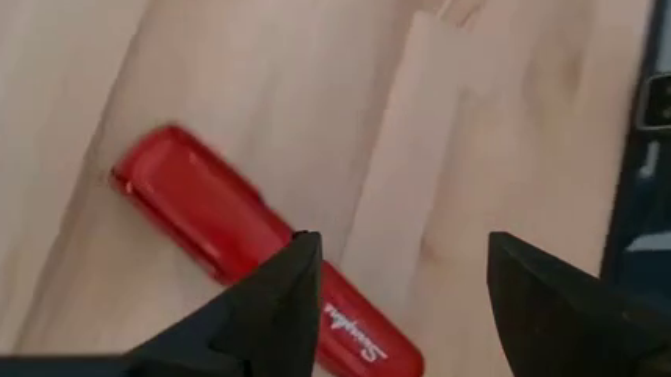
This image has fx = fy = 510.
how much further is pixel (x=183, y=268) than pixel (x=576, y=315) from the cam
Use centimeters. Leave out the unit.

18.6

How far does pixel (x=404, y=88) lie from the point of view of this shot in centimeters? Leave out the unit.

30.3

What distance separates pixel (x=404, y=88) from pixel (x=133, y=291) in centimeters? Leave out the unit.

18.5

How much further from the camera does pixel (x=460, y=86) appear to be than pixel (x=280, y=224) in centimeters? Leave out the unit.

8.8

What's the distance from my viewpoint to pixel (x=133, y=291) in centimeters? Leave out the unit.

24.7

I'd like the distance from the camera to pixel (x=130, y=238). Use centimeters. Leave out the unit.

24.7

